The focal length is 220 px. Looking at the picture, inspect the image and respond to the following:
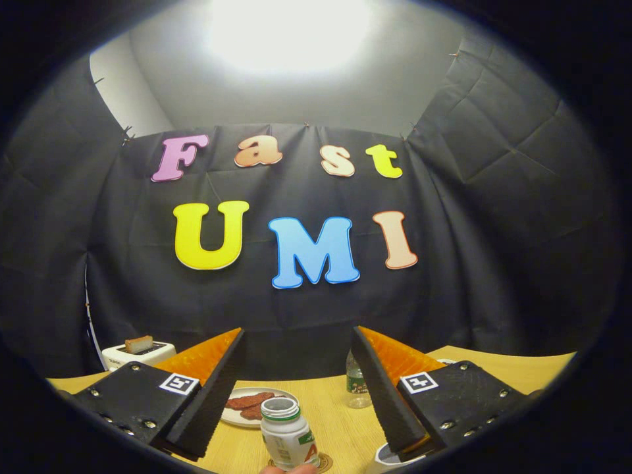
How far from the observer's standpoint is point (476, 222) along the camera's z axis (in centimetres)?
74.5

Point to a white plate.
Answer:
(242,417)

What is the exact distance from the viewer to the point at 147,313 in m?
0.578

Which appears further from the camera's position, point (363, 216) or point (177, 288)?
point (363, 216)

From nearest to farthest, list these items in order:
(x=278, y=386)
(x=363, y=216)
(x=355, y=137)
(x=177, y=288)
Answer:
(x=278, y=386), (x=177, y=288), (x=363, y=216), (x=355, y=137)

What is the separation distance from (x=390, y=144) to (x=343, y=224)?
670 millimetres

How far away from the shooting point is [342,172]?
3.143 feet

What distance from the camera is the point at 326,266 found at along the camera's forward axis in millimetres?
785

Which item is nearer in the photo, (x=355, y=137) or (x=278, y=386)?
(x=278, y=386)

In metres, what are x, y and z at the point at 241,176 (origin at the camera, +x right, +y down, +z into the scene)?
(-0.323, -0.310, 0.874)

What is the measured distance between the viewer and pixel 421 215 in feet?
2.953

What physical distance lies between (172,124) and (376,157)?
182.2 cm

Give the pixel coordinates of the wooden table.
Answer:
(336, 421)

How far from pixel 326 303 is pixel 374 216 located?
453 mm

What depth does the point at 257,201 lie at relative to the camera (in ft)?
2.750

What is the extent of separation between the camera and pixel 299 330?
2.240 feet

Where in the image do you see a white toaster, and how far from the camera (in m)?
[138,355], 0.257 m

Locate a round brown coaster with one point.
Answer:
[326, 463]

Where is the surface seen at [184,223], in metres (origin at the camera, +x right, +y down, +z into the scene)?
(-0.518, -0.067, 0.742)

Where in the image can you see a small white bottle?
(288, 438)

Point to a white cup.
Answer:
[384, 457]

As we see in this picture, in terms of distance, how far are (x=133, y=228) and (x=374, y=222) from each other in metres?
1.033

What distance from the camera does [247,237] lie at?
774 millimetres
